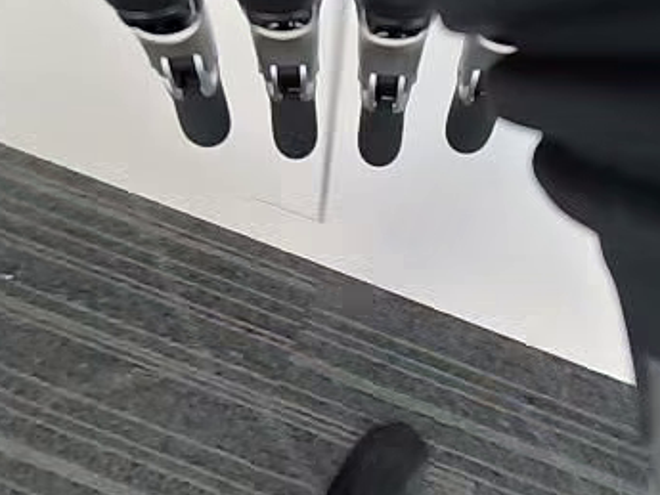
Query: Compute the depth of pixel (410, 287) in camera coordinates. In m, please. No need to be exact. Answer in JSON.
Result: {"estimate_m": 0.61}
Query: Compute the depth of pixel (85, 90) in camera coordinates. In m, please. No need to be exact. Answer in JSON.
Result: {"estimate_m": 0.56}
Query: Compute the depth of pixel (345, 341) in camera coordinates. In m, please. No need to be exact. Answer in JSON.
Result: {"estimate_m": 0.59}
